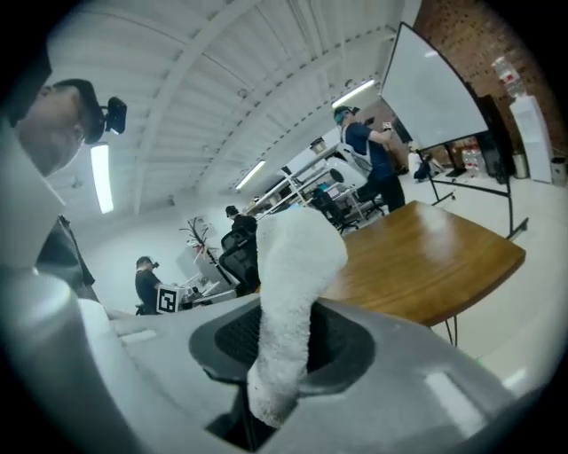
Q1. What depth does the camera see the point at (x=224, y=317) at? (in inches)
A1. 2.6 in

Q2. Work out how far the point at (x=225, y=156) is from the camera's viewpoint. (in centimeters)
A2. 248.4 cm

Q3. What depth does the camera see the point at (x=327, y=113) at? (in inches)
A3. 124.0 in

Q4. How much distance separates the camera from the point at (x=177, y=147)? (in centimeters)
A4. 168.2 cm

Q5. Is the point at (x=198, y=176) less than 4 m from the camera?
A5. yes

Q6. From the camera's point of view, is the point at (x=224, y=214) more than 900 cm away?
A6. no

